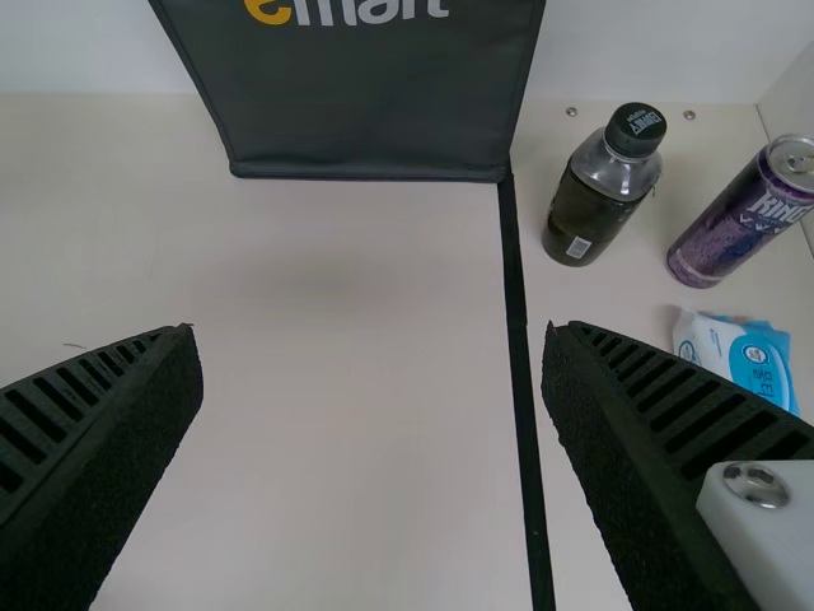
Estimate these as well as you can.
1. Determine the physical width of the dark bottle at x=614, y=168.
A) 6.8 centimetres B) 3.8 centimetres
A
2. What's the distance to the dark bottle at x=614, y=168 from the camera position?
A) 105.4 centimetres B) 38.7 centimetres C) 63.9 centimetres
B
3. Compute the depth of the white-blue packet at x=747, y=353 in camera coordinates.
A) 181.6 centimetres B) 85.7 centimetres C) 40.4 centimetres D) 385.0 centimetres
C
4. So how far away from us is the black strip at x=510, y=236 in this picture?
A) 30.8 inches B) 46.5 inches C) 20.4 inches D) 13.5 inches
C
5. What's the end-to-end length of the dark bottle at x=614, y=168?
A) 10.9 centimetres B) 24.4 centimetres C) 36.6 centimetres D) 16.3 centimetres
D
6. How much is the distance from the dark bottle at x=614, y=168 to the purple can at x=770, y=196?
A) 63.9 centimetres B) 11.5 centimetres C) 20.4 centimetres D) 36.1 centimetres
B
